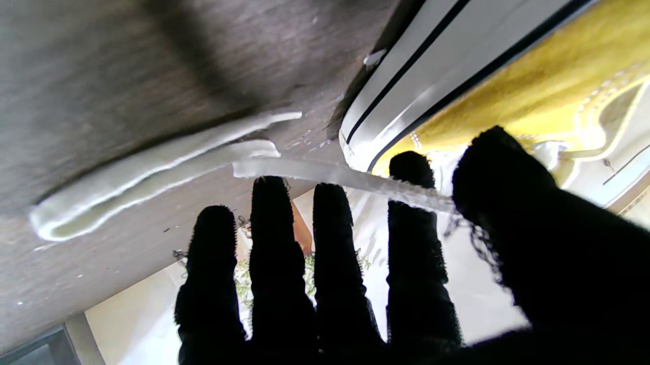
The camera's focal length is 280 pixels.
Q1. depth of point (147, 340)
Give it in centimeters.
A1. 47 cm.

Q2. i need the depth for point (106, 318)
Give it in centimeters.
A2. 47 cm.

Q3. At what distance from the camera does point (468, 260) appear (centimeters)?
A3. 56 cm.

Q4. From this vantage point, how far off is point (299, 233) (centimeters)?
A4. 52 cm.

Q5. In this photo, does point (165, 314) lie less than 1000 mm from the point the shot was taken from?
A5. Yes.

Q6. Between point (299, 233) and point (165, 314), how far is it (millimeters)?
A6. 272 mm.

